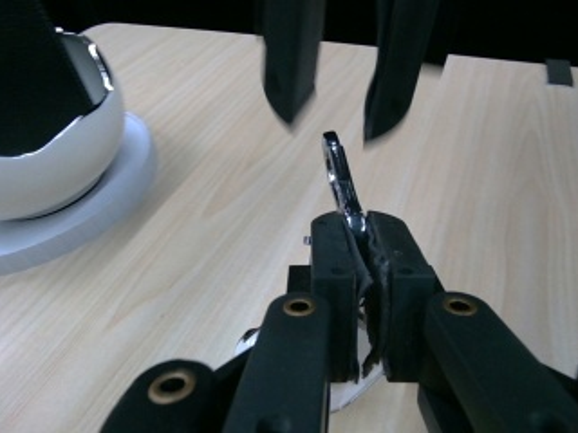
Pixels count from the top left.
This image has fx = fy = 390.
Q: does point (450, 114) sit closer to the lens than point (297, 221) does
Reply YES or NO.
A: NO.
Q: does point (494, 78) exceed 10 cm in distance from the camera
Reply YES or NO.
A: YES.
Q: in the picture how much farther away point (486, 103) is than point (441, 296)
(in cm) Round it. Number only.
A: 25
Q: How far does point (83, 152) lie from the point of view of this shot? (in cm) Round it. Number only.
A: 23
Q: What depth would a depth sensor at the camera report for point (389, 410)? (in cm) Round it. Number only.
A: 16
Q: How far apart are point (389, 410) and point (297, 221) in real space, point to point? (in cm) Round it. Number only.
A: 12
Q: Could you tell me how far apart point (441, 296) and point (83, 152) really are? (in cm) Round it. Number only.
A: 22
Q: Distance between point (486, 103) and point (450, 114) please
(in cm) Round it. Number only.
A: 4
